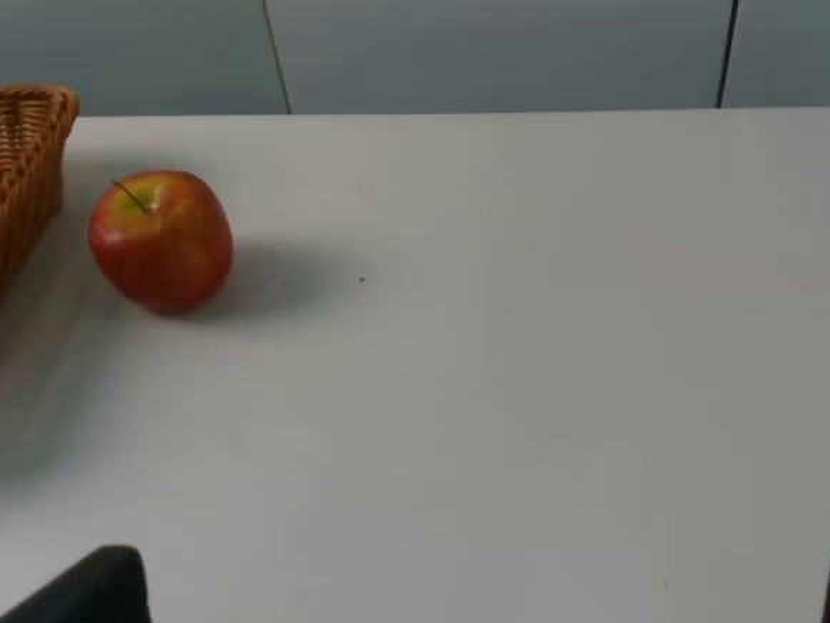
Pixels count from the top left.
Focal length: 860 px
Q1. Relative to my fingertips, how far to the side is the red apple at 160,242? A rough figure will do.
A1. My estimate is 17 centimetres left.

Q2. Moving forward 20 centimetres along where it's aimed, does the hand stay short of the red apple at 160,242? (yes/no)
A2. Yes

